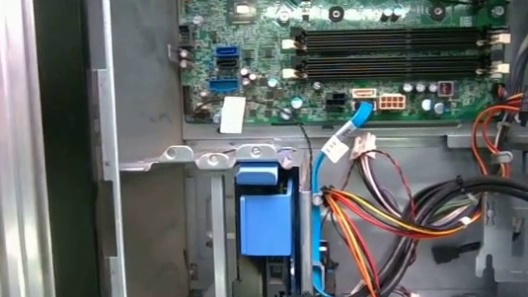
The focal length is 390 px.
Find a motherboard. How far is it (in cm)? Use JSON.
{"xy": [310, 20], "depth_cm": 29.5}
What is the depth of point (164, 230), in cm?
27.6
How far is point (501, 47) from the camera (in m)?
0.281
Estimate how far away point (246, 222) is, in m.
0.168
